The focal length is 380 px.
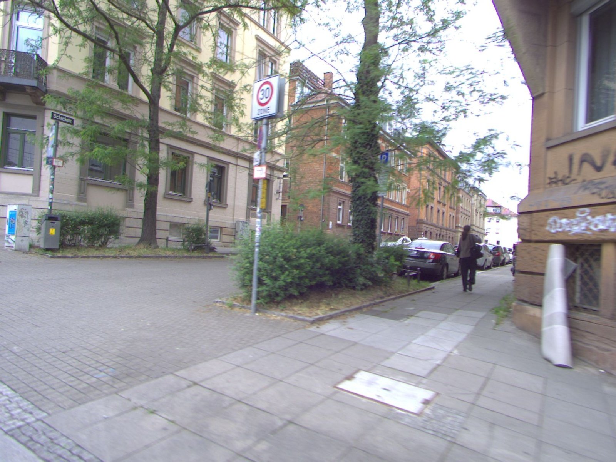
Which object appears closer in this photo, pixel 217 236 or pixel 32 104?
pixel 32 104

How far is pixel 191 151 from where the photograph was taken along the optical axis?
18697 millimetres

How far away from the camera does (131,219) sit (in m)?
16.2

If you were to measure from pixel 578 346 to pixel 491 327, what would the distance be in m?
1.18

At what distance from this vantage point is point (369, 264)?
8.42 m

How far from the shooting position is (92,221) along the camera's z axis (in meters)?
11.5

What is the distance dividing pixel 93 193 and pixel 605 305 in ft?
53.0

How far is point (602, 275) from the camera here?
4.70 m

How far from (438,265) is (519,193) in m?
5.51

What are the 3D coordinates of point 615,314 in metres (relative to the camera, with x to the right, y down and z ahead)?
(3.62, 0.94, 4.26)

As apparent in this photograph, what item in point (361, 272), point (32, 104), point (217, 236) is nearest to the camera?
point (361, 272)

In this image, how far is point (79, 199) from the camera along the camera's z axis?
14.7 metres

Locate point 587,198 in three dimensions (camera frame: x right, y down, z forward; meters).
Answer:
(3.51, -0.40, 4.61)

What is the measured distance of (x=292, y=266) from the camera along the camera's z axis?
592cm

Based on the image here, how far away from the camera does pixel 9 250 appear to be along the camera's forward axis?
10844 mm

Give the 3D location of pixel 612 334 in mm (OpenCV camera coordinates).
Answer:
(3517, 1146, 4175)

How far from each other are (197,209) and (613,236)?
17459 mm

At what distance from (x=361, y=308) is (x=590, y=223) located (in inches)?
140

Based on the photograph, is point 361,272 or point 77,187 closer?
point 361,272

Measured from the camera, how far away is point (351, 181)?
8985 millimetres

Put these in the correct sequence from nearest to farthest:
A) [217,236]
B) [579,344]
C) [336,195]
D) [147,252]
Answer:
[579,344] → [147,252] → [217,236] → [336,195]

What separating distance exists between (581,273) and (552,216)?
826 mm

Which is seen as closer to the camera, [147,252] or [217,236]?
[147,252]
